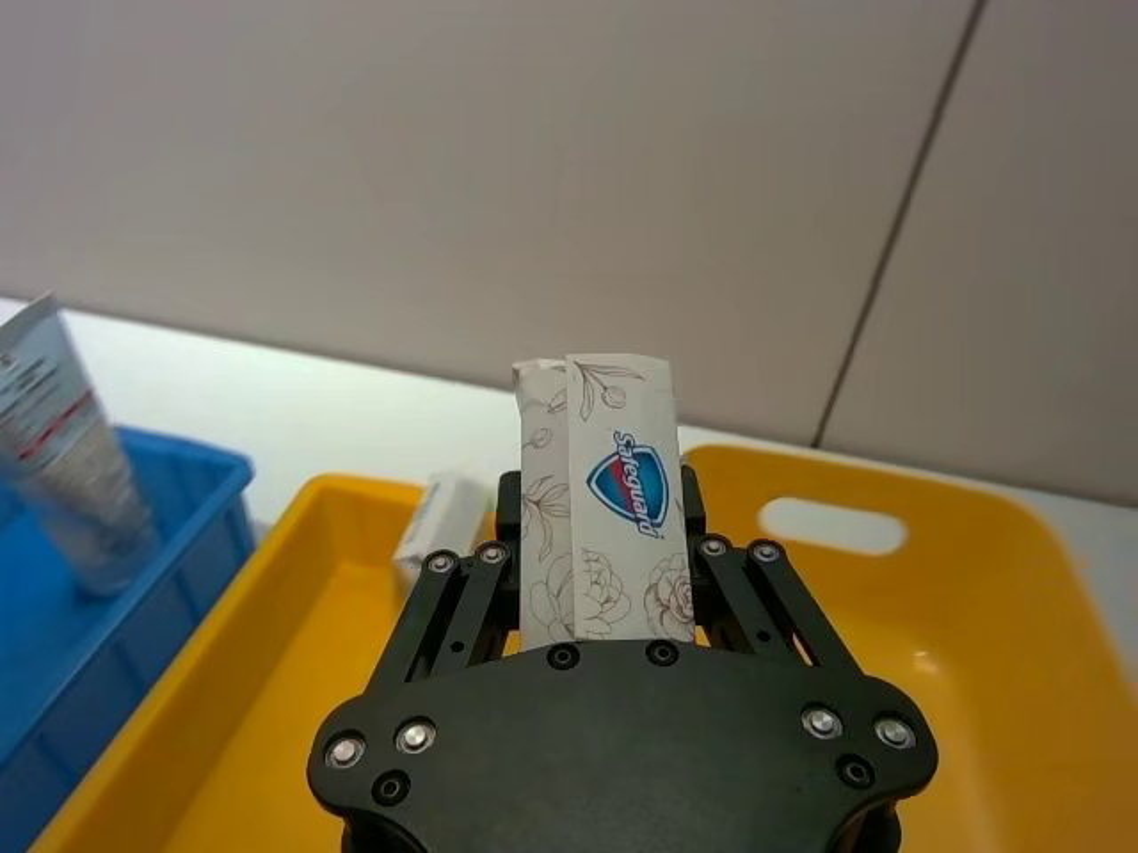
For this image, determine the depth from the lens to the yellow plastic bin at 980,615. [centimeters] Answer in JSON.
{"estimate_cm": 38.8}
